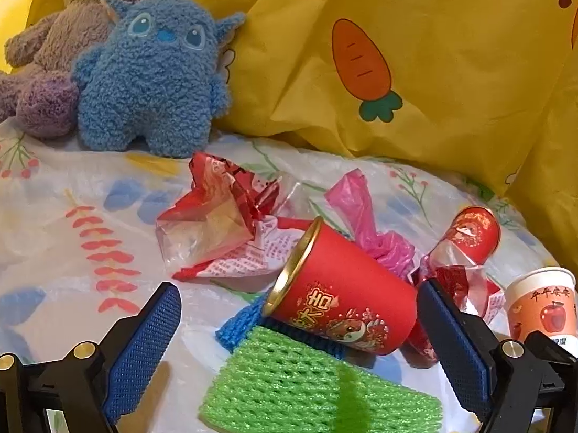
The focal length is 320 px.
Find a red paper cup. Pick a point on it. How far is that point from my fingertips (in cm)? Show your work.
Where the fingertips would meet: pixel (298, 283), depth ~ 13.1 cm
Red paper cup: pixel (330, 290), depth ~ 17.1 cm
Ahead = object depth - fingertip depth = 17.1 - 13.1 = 4.0 cm
Right of the fingertips ~ 1.8 cm
Down from the fingertips ~ 1.5 cm
Distance = sqrt(ahead**2 + right**2 + down**2) = sqrt(4.0**2 + 1.8**2 + 1.5**2) = 4.6 cm
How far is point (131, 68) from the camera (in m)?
0.29
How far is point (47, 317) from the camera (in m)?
0.14
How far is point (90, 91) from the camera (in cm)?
28.7
